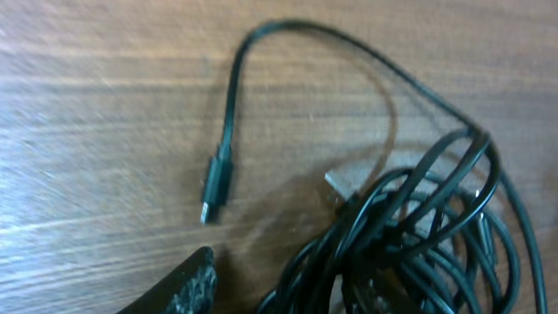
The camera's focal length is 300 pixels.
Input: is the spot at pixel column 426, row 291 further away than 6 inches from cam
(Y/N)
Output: N
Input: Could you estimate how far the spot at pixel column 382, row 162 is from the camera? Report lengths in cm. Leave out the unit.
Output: 13.6
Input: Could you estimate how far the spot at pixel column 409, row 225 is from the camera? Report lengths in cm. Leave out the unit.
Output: 10.8
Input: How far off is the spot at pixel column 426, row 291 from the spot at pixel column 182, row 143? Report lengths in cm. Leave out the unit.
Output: 10.8
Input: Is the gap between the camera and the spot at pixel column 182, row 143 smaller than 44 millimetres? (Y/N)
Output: N
